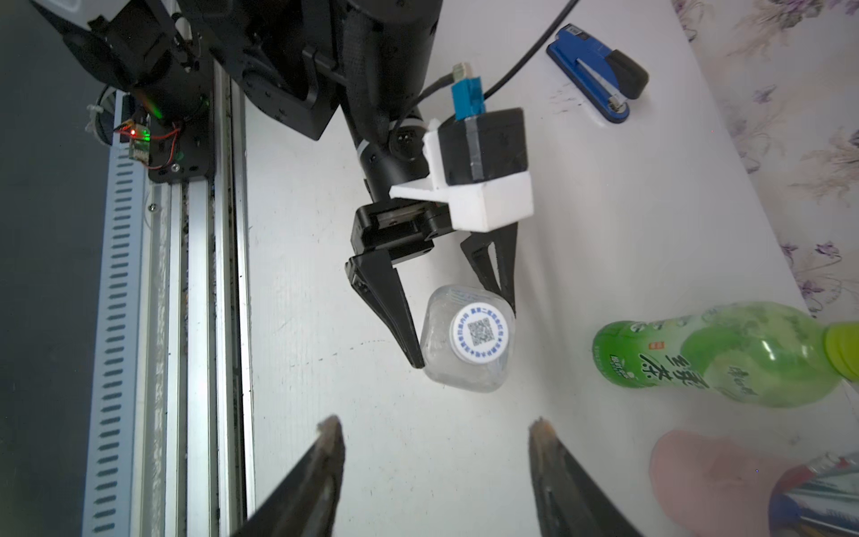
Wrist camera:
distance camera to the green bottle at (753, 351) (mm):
197
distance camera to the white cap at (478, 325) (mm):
154
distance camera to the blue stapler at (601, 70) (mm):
419
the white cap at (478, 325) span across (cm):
3
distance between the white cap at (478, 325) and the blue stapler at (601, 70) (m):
0.44
